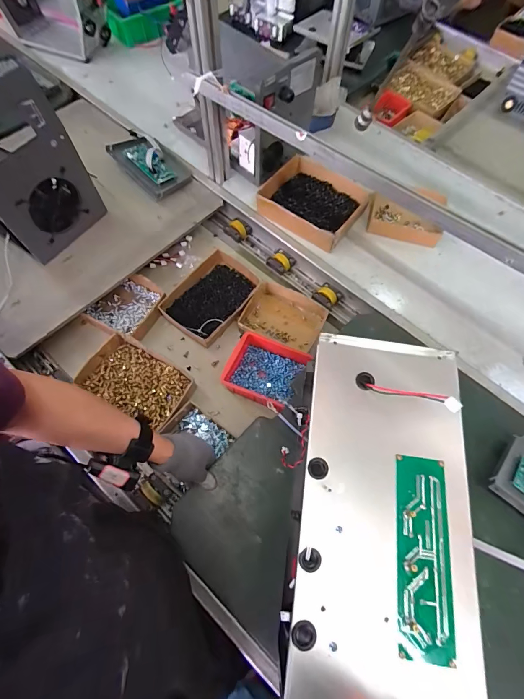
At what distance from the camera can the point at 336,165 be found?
1.957ft

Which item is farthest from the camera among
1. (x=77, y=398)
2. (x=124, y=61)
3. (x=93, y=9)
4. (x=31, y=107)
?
(x=124, y=61)

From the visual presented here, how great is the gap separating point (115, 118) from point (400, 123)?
2.857 ft

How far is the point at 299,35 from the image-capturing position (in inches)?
46.22

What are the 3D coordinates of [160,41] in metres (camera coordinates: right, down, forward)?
(-0.324, -0.981, 1.138)

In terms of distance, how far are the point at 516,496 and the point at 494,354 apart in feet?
0.966

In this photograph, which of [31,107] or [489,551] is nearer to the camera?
[489,551]

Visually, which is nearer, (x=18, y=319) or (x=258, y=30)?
(x=18, y=319)

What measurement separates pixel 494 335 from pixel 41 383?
0.846 meters

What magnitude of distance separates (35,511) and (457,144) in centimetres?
129.4

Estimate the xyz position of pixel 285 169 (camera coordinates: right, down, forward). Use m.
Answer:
(0.059, -0.446, 0.864)

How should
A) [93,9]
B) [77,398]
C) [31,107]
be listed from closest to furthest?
[77,398]
[31,107]
[93,9]

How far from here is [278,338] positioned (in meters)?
0.803

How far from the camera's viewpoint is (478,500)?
21.91 inches

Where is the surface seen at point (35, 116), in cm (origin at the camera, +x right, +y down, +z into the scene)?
(-39.2, -40.1, 61.1)

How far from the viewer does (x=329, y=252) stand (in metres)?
0.808

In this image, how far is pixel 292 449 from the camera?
1.929ft

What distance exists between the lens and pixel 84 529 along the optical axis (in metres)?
0.261

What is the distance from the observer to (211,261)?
859 mm

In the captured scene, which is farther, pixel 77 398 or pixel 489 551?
pixel 489 551

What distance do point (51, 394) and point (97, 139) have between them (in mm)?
862

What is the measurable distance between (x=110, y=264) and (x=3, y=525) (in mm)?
669

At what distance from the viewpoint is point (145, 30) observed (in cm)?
113.5
